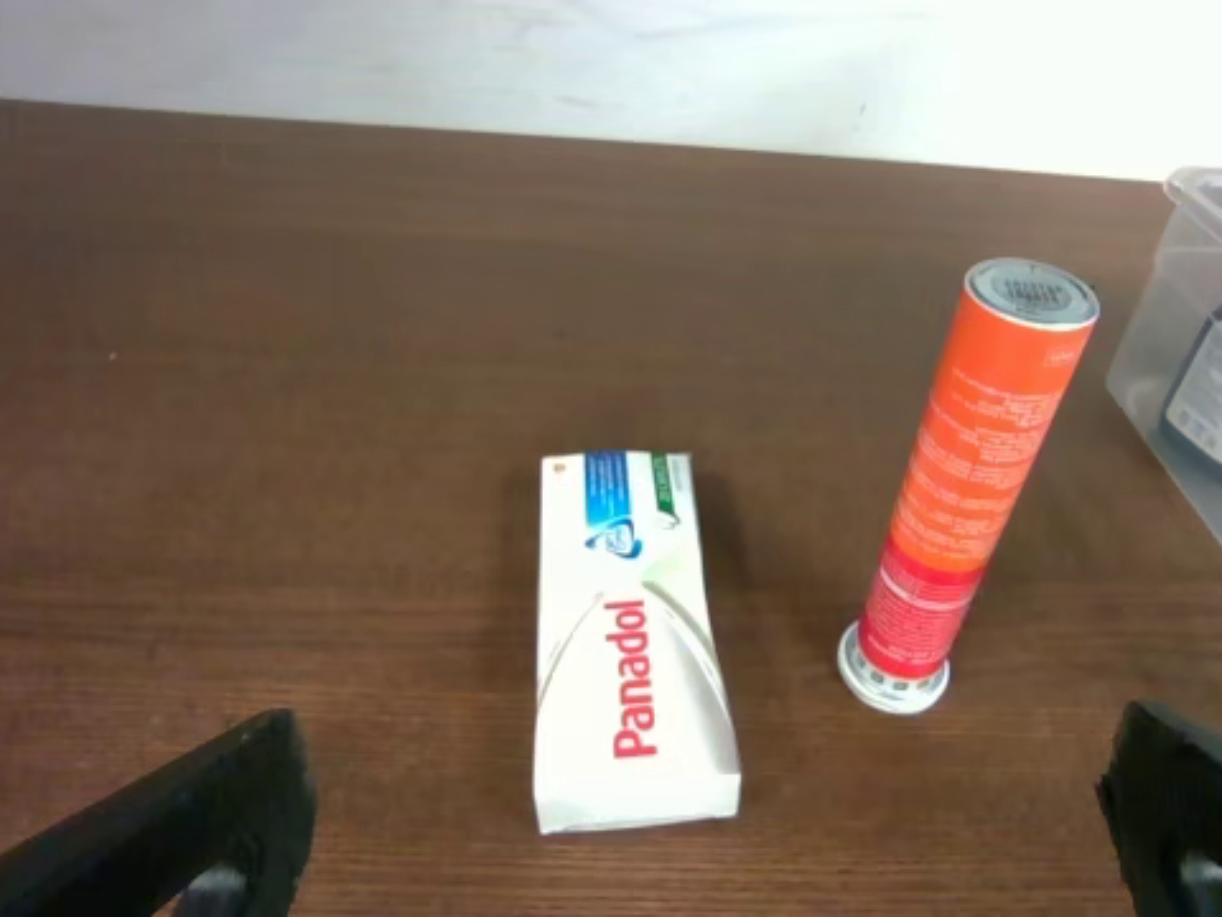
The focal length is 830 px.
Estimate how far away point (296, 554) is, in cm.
27.7
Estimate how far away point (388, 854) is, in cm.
20.8
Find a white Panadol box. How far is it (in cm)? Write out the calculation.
Location: (632, 717)
Opposite edges: (537, 647), (710, 630)
Apparent span = √((710 - 537)² + (647 - 630)²) = 174 px
True span ≈ 4.7 cm
Distance = focal length × true span / apparent span = 830 × 4.7 / 174 = 22.4 cm
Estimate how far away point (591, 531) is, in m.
0.258
